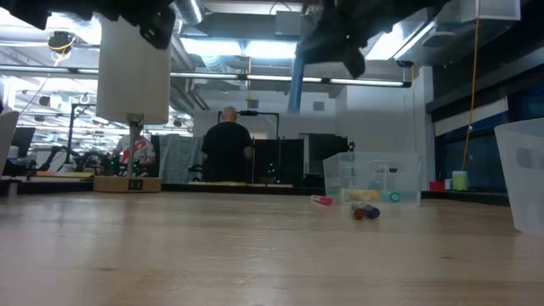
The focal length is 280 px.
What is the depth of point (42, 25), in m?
0.34
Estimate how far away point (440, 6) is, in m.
0.38
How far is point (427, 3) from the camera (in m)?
0.40
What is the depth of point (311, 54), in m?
0.44
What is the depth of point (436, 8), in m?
0.39
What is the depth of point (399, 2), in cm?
38.7
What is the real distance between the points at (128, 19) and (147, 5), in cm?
4.5
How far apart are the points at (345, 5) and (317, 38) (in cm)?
7.4
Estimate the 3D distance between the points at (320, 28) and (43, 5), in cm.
34.8
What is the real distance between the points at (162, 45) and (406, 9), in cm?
34.2
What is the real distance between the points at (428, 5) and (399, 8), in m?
0.05
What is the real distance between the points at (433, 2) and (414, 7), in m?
0.03
